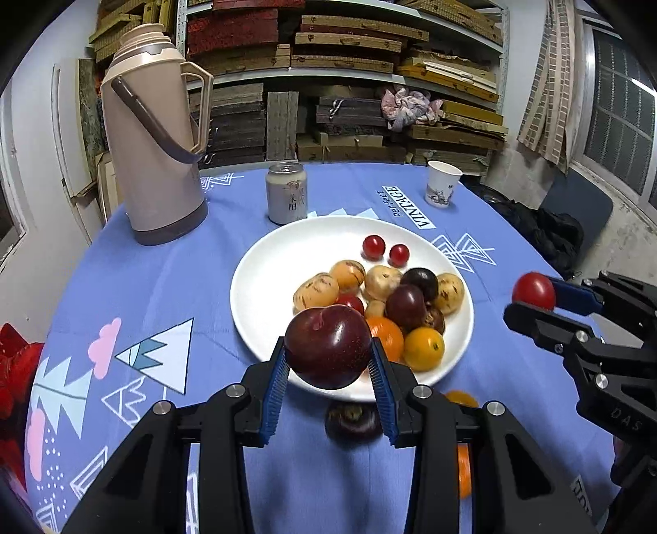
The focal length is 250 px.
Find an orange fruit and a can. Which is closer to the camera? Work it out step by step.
Orange fruit: at (382, 327), depth ≈ 19.8 cm
Can: at (286, 180), depth ≈ 34.2 cm
Compare the depths: 19.8 < 34.2
Closer to the camera: orange fruit
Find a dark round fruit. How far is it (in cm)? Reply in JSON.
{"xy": [421, 277], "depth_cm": 22.3}
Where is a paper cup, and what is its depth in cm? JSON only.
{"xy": [443, 175], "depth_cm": 42.0}
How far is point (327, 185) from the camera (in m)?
0.51
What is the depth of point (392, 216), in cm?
43.0
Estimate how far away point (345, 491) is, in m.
0.14
